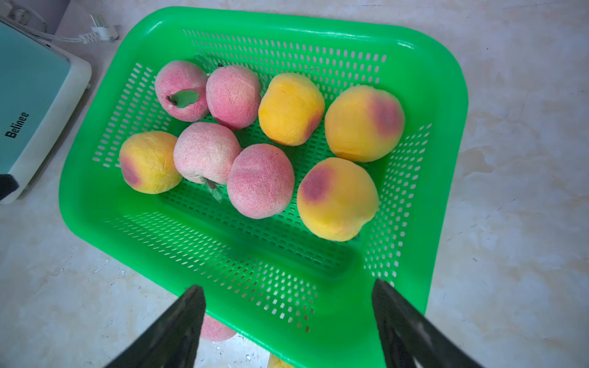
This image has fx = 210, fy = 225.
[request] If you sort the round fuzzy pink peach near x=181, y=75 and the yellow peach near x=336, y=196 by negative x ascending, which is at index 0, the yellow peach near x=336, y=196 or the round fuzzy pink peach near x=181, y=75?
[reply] The yellow peach
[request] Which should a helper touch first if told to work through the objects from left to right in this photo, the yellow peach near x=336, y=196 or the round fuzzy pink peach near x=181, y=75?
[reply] The round fuzzy pink peach
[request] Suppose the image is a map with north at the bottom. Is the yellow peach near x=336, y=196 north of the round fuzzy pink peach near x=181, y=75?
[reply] Yes
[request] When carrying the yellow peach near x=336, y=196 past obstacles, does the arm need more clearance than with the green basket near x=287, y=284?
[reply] No
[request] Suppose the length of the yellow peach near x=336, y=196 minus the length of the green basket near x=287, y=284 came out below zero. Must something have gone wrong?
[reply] No
